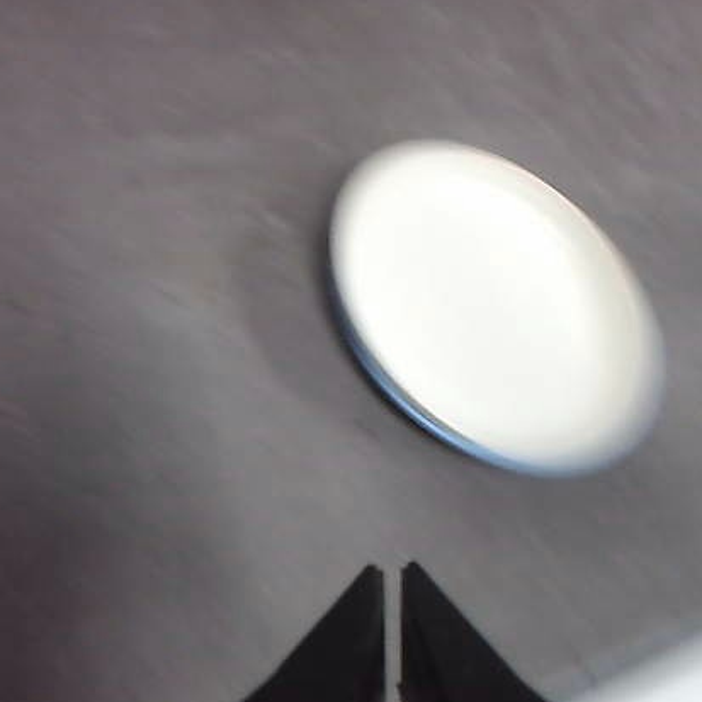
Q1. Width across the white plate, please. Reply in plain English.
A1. 0.240 metres

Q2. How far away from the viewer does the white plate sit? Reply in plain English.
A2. 0.478 metres or so.

